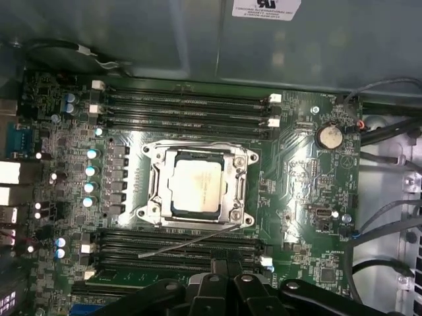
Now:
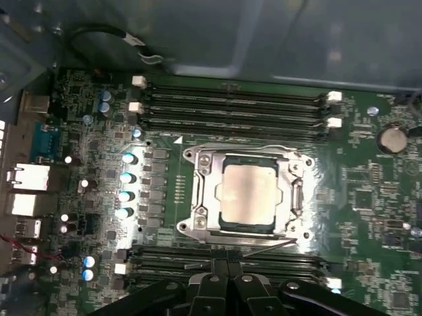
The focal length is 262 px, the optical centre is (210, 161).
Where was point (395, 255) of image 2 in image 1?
[326, 237]
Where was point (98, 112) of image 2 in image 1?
[65, 112]
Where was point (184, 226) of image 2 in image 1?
[142, 212]
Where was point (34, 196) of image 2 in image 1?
[8, 188]
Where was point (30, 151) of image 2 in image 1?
[5, 148]
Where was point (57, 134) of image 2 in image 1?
[29, 132]
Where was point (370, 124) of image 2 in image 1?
[312, 122]
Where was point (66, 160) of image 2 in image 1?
[37, 156]
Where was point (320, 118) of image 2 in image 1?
[265, 117]
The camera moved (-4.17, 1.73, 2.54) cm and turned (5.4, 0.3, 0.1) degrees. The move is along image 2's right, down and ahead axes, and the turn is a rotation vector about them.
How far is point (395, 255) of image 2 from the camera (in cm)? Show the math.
Match in image 1: (326, 237)
Lens distortion: small
Without the rotation = (326, 237) rotated by (-5.4, -0.3, -0.1) degrees = (328, 264)
Parallax in x = 328 - 395 = -67 px
Pixels from centre = 328 - 210 = 118 px
Depth = (focal length * move right - pixels from centre * move ahead) / parallax = (262 * (-4.17) - 118 * 2.54) / (-67) = (-1092.54 - 299.72) / (-67) = -1392.26 / (-67) = 20.8 cm
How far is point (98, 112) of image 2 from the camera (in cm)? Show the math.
Match in image 1: (65, 112)
Lens distortion: small
Without the rotation = (65, 112) rotated by (-5.4, -0.3, -0.1) degrees = (65, 137)
Parallax in x = 65 - 98 = -33 px
Pixels from centre = 65 - 210 = -145 px
Depth = (focal length * move right - pixels from centre * move ahead) / parallax = (262 * (-4.17) - (-145) * 2.54) / (-33) = (-1092.54 - (-368.3)) / (-33) = -724.24 / (-33) = 21.9 cm
